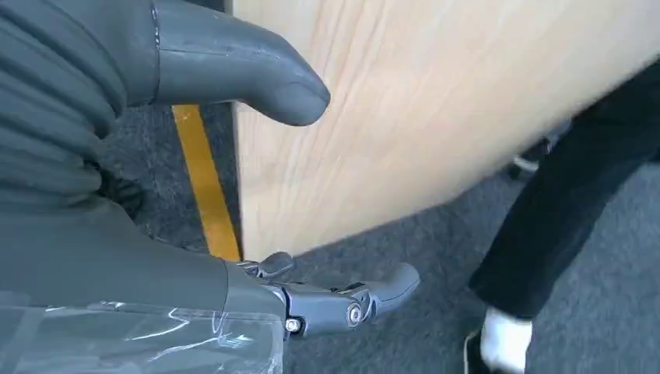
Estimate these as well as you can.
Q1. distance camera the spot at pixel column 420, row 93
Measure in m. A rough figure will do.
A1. around 0.30 m

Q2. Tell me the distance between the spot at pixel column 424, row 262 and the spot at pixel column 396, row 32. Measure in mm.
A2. around 703 mm

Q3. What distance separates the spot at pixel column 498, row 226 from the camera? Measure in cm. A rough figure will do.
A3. around 94 cm

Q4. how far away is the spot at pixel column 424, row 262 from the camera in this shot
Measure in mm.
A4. around 828 mm

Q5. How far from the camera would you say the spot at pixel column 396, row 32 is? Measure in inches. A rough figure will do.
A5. around 8 in

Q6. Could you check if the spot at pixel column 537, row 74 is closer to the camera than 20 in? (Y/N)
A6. Y

